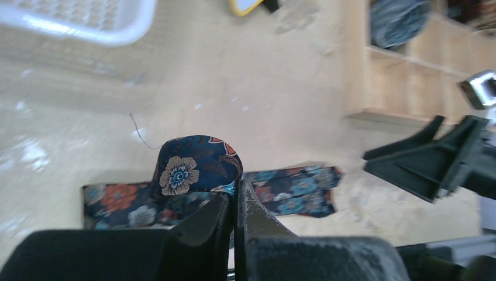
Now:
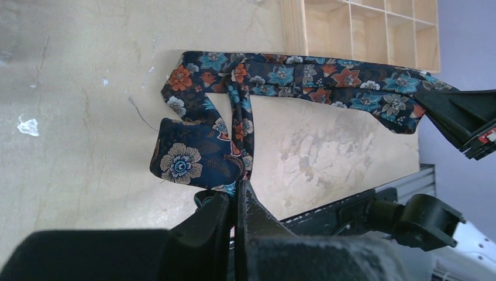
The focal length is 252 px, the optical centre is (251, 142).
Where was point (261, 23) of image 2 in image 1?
[326, 71]
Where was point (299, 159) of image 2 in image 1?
[349, 198]
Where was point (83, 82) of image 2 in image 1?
[182, 105]
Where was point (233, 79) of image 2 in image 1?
moved
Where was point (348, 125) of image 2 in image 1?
hidden
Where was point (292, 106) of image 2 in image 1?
[347, 146]
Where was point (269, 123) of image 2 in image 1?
[325, 159]
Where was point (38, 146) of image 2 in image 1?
[142, 149]
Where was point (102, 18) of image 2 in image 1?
[204, 58]
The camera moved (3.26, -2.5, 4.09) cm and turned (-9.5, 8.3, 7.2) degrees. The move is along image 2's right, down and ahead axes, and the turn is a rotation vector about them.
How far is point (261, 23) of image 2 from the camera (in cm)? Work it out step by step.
Same point in image 1: (326, 71)
Lens distortion: small
Without the rotation = (326, 71) rotated by (9.5, -8.3, -7.2) degrees = (279, 19)
Disparity in x = 279 - 261 = 18 px
Pixels from centre = 279 - 251 = 28 px
Depth = (focal length · move right - pixels from centre · move ahead) / disparity = (252 · 3.26 - 28 · 4.09) / 18 = (821.52 - 114.52) / 18 = 707 / 18 = 39.3 cm
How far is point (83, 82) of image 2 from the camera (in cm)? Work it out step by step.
Same point in image 1: (182, 105)
Lens distortion: small
Without the rotation = (182, 105) rotated by (9.5, -8.3, -7.2) degrees = (130, 70)
Disparity in x = 130 - 83 = 47 px
Pixels from centre = 130 - 251 = -121 px
Depth = (focal length · move right - pixels from centre · move ahead) / disparity = (252 · 3.26 - (-121) · 4.09) / 47 = (821.52 - (-494.89)) / 47 = 1316.41 / 47 = 28.0 cm
